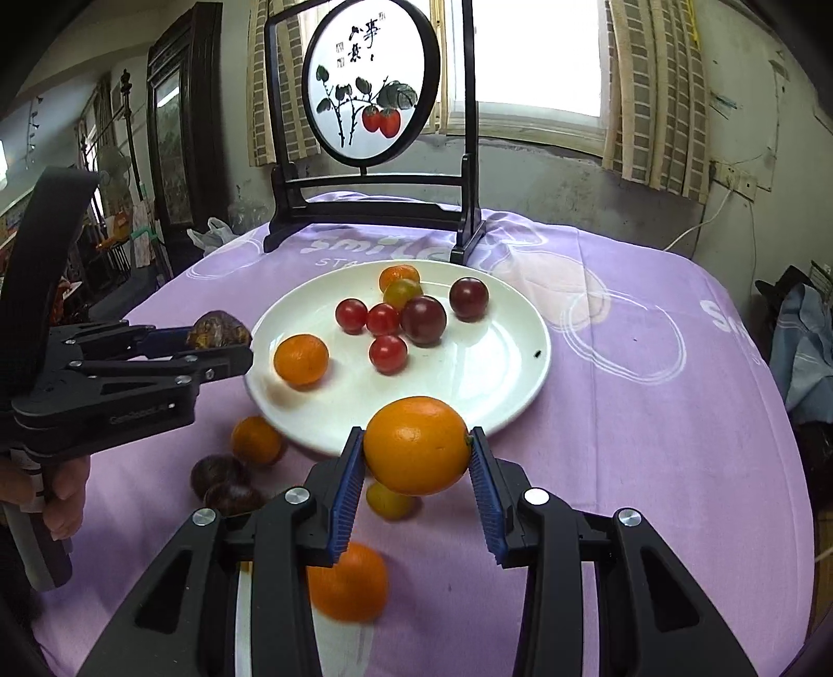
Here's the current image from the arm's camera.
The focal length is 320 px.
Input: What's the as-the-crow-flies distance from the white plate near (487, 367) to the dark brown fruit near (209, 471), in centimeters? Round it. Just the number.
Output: 23
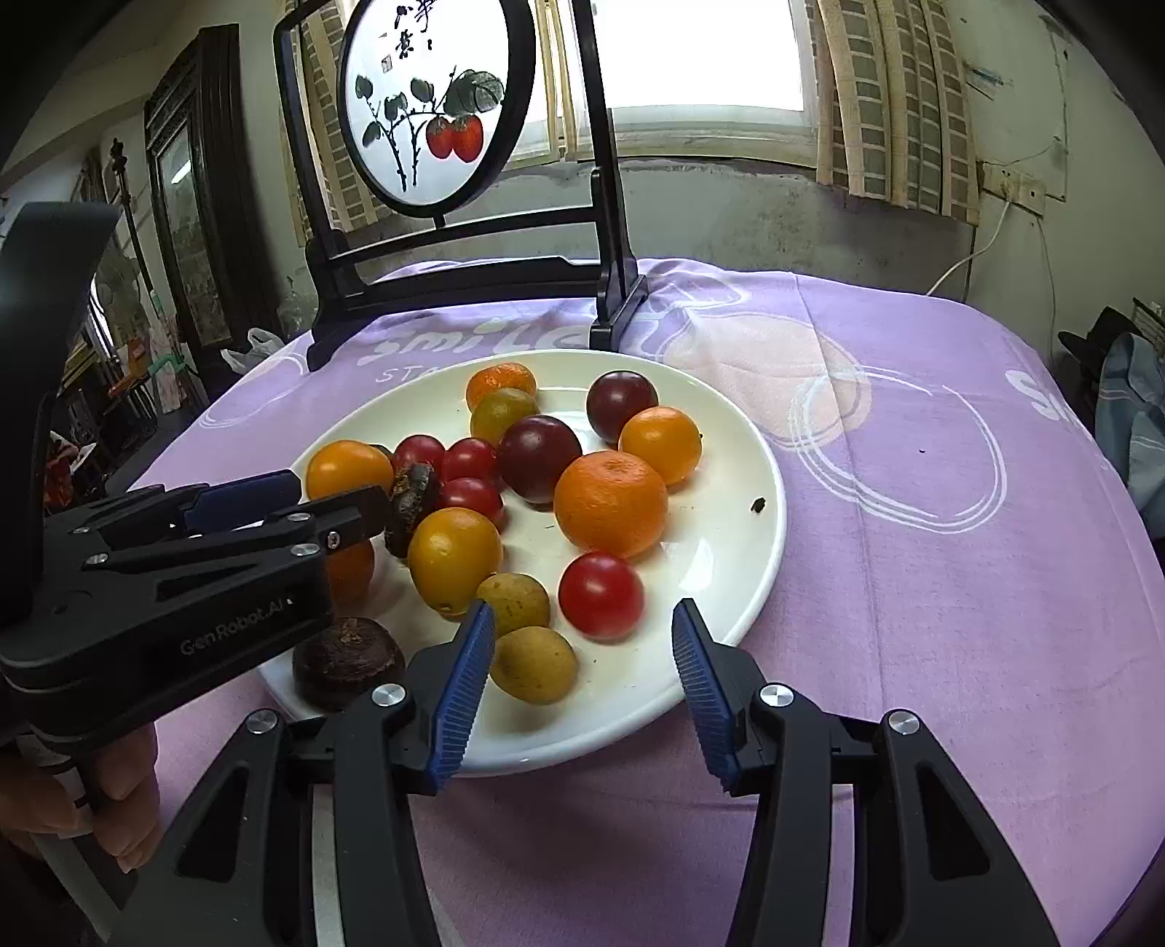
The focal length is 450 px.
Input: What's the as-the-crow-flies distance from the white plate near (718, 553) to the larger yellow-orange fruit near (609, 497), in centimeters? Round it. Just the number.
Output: 5
